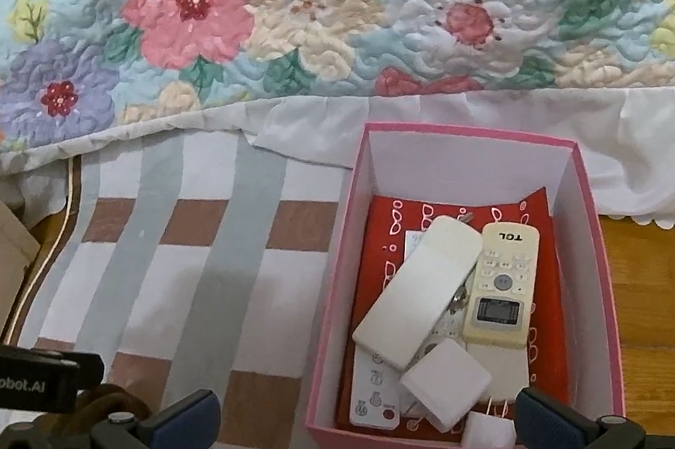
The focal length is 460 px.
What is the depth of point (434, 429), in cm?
36.8
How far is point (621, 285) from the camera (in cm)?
44.5
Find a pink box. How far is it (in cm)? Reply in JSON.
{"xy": [403, 161], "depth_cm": 45.8}
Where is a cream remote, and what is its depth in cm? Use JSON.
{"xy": [499, 311], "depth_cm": 38.8}
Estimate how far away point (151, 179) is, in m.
0.55
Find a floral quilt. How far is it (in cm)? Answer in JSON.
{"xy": [58, 3], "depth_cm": 35.1}
